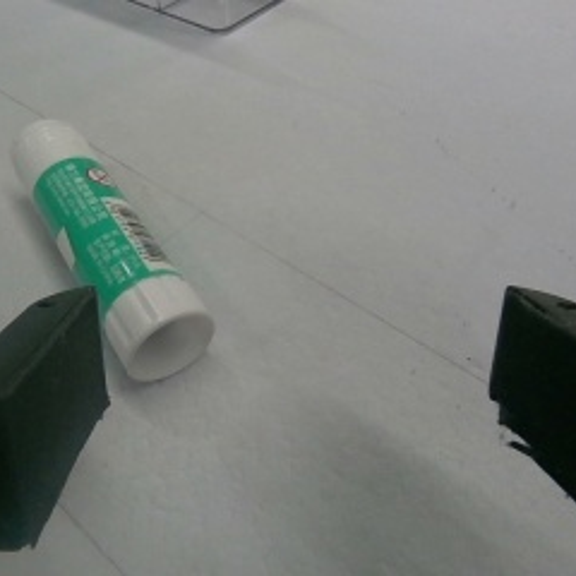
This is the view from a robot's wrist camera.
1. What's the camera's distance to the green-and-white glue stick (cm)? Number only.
13.5
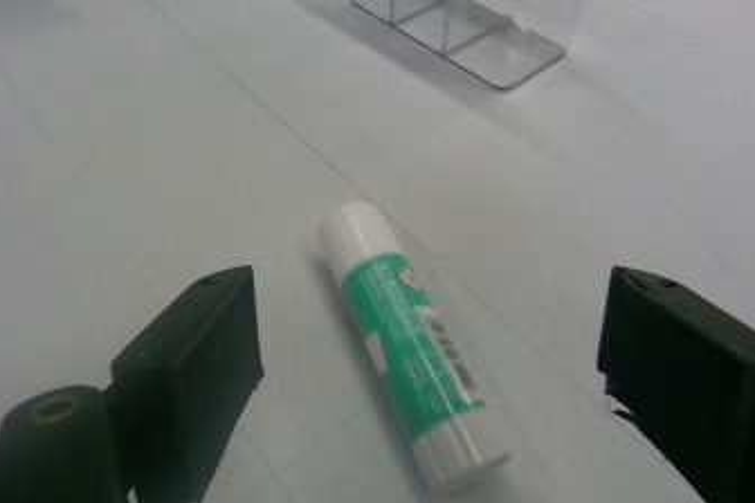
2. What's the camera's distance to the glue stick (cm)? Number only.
14.4
